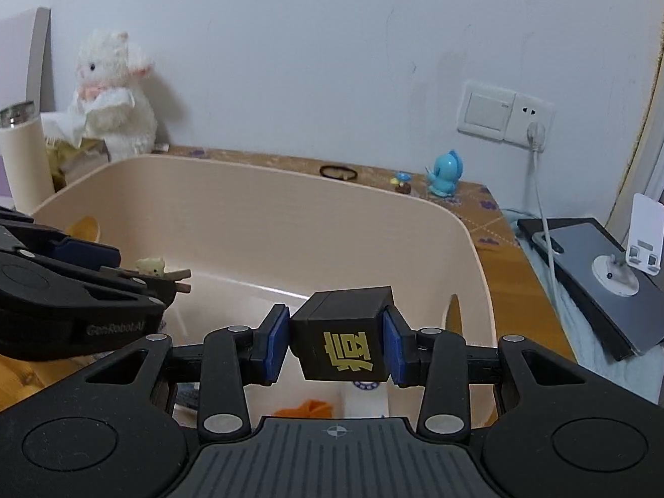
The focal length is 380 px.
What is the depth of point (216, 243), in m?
0.333
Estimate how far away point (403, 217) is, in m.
0.290
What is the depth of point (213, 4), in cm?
51.0
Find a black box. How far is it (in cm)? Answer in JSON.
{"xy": [337, 330], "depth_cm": 13.3}
